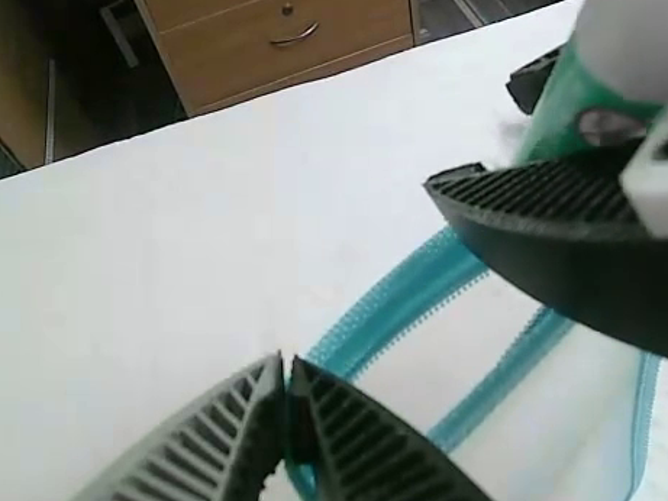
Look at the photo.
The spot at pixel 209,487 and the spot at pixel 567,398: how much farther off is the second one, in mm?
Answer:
287 millimetres
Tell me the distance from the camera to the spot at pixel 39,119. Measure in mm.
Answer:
1810 millimetres
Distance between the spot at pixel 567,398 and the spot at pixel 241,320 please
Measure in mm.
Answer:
227 millimetres
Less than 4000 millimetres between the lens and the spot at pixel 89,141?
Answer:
yes
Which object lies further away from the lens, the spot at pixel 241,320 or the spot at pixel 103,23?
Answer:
the spot at pixel 103,23
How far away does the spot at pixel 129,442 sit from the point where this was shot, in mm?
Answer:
436 millimetres
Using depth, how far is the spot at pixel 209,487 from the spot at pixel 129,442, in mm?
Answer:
372 millimetres
